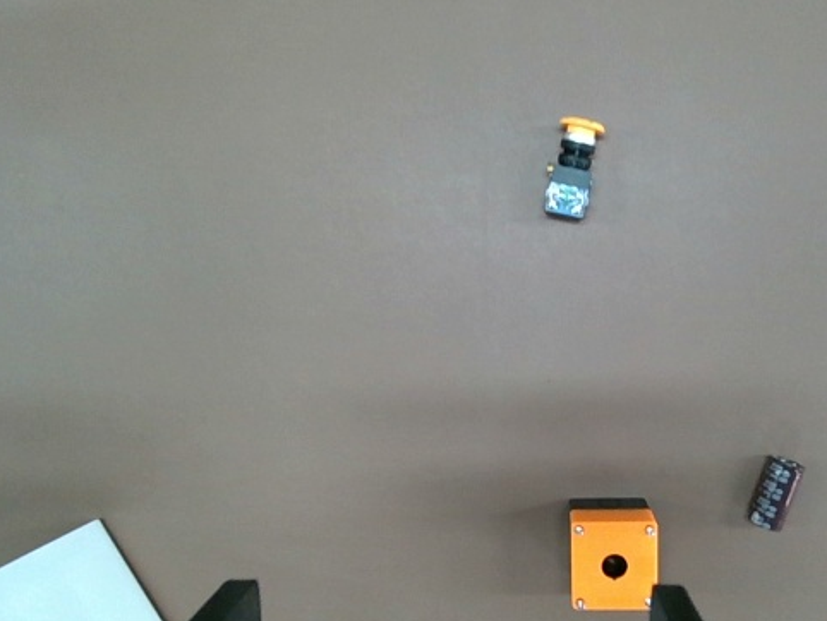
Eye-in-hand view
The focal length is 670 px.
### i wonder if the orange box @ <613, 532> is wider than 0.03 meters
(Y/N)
Y

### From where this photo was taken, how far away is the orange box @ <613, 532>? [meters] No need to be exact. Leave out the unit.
0.56

